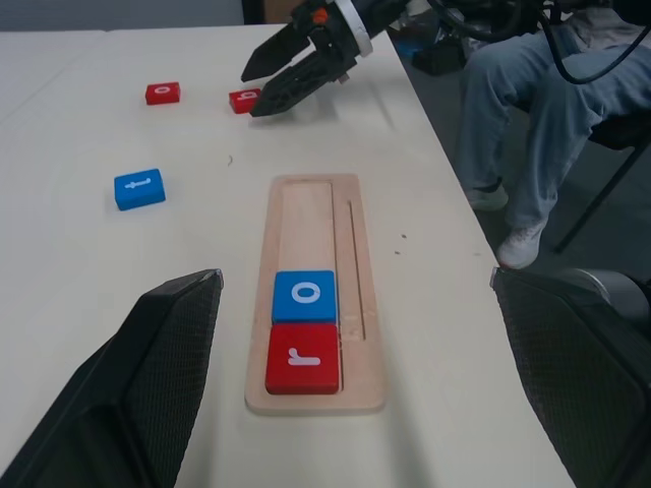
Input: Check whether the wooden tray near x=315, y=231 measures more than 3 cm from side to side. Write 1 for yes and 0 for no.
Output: 1
